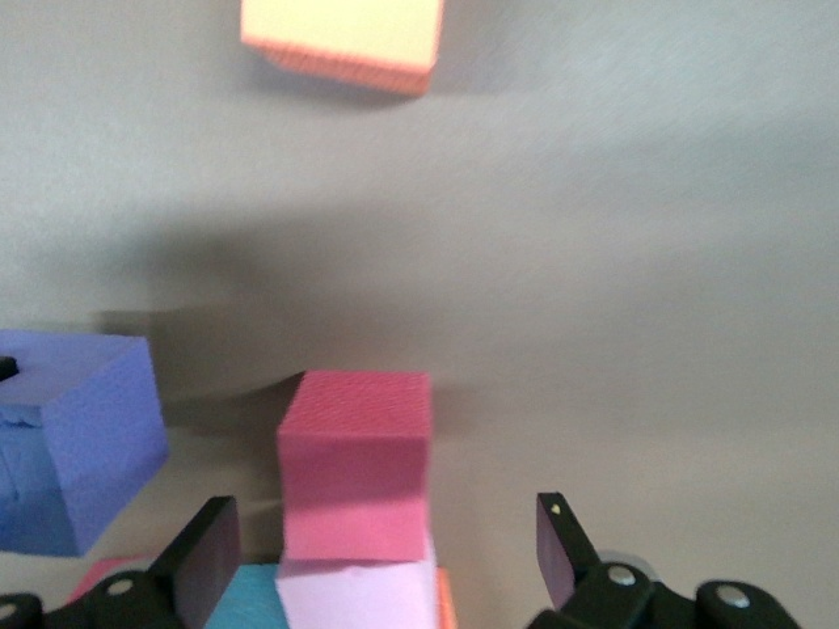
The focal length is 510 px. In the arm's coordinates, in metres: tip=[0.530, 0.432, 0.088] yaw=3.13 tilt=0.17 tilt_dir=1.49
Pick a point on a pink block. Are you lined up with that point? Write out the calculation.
Pink block: pixel (354, 435)
Where the gripper would land: (393, 455)
Offset right in the picture ≈ -0.014 m
Offset up in the picture ≈ 0.008 m
Picture right, in the arm's axes = (cos(yaw), sin(yaw)) = (cos(3.13), sin(3.13)) = (-1.000, 0.012)
Picture up, in the arm's axes = (-sin(yaw), cos(yaw)) = (-0.012, -1.000)
Move = offset right × picture right + offset up × picture up = -0.014 × (-1.000, 0.012) + 0.008 × (-0.012, -1.000) = (0.014, -0.008) m
New position = tip + move = (0.530, 0.432) + (0.014, -0.008) = (0.544, 0.424) m
Distance to move = √(0.014² + (-0.008)²) = 0.016 m
Lined up (within 0.02 m)? 0.016 < 0.02, so yes
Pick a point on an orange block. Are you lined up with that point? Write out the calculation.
Orange block: pixel (376, 45)
Where the gripper would land: (393, 455)
Offset right in the picture ≈ -0.002 m
Offset up in the picture ≈ 0.140 m
Picture right, in the arm's axes = (cos(yaw), sin(yaw)) = (cos(3.13), sin(3.13)) = (-1.000, 0.012)
Picture up, in the arm's axes = (-sin(yaw), cos(yaw)) = (-0.012, -1.000)
Move = offset right × picture right + offset up × picture up = -0.002 × (-1.000, 0.012) + 0.140 × (-0.012, -1.000) = (0.000, -0.140) m
New position = tip + move = (0.530, 0.432) + (0.000, -0.140) = (0.530, 0.292) m
Distance to move = √(0.000² + (-0.140)²) = 0.140 m
Lined up (within 0.02 m)? 0.140 ≥ 0.02, so no
